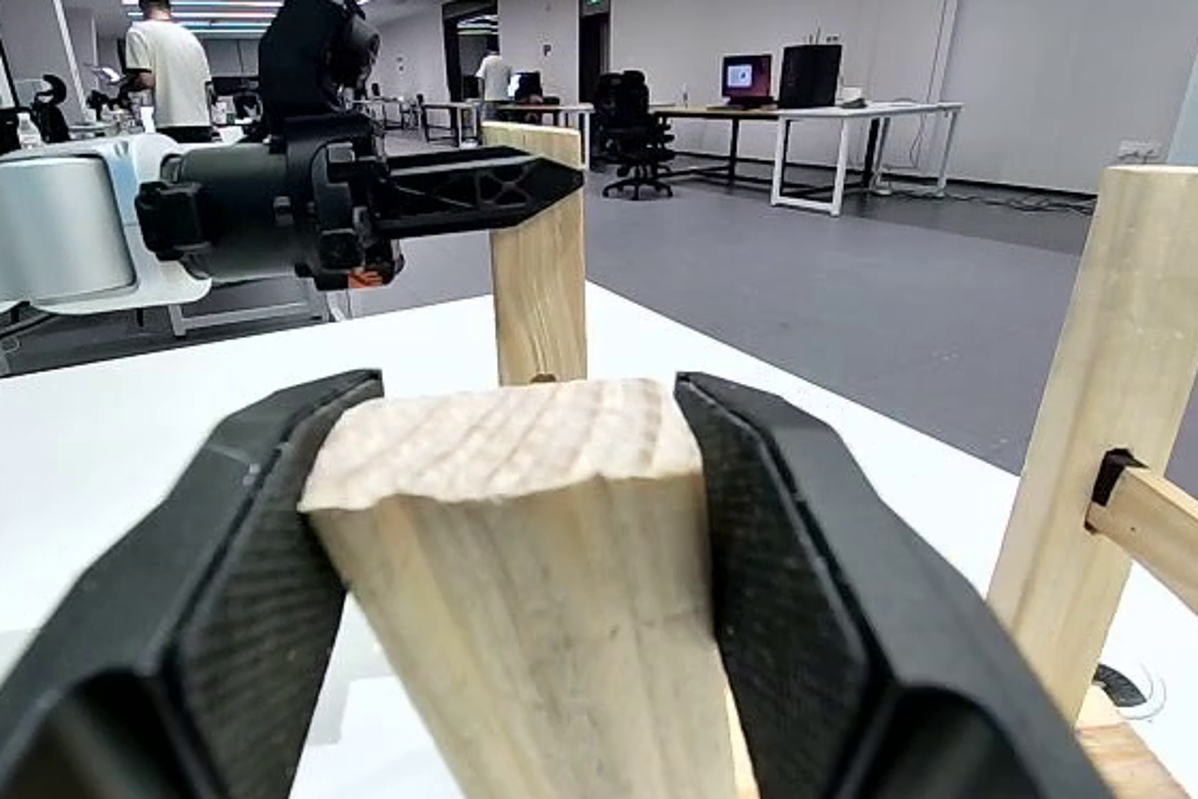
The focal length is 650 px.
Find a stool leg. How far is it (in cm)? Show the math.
Position in the image: (537, 562)
Edges: (371, 630), (706, 592)
Apparent size = √((706 - 371)² + (630 - 592)²) = 337 px
Actual size ≈ 4.2 cm
Distance = focal length × actual size / apparent size = 650 × 4.2 / 337 = 8.1 cm
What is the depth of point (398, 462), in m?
0.077
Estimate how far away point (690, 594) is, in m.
0.079
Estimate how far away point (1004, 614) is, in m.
0.217
